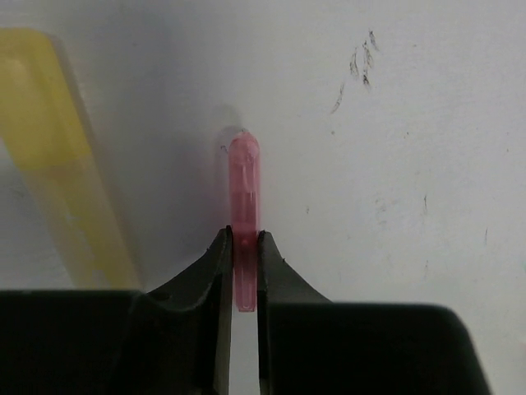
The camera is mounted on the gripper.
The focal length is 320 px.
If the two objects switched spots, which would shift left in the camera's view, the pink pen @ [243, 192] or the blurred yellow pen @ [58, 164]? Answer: The pink pen.
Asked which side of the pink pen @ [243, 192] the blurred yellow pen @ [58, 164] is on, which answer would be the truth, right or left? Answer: Left.
